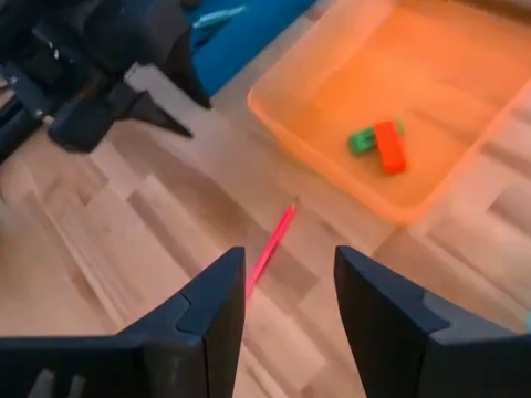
Is the pink pencil at (271,249) at a distance of less than 46 cm from the tips of the gripper fingers? yep
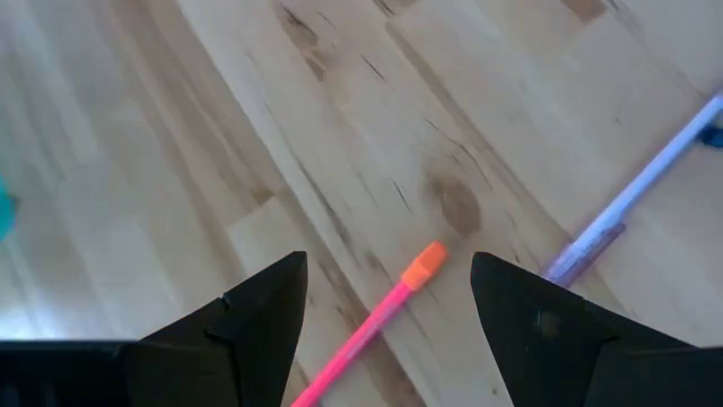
Is the pink pencil at (379,322) at a distance of less than 9.6 cm from the tips of the gripper fingers? yep
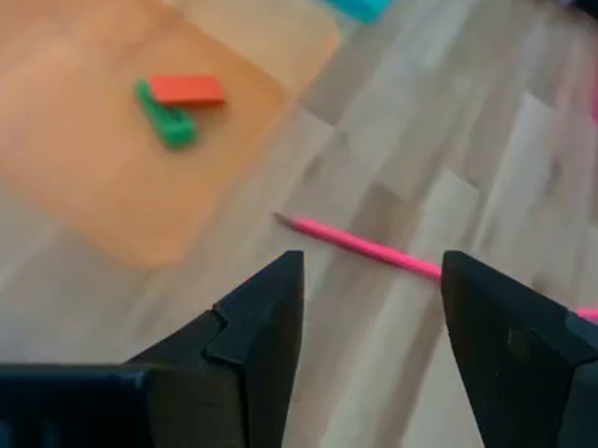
Is the orange bin at (48,89) at a distance of less than 40 cm from the tips of the gripper fingers? yep
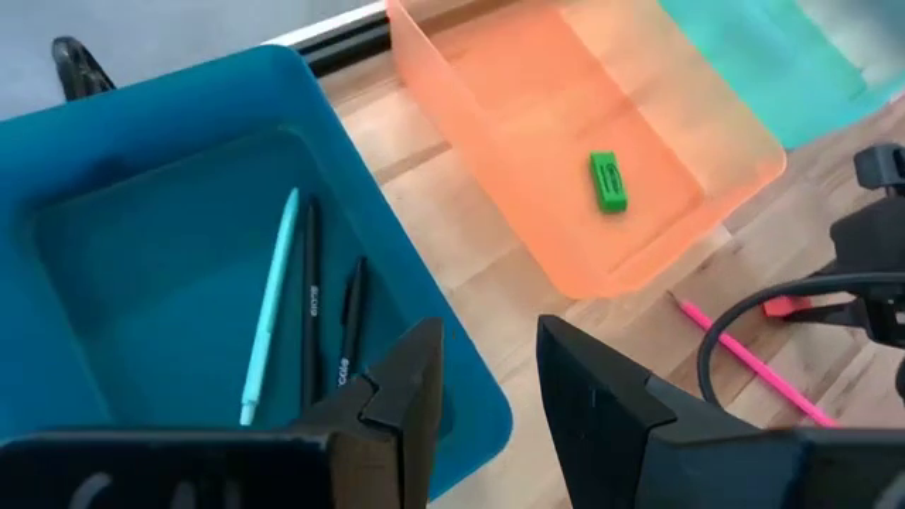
Is the green eraser at a distance of less than 59 cm from the tips of the gripper fingers? yep
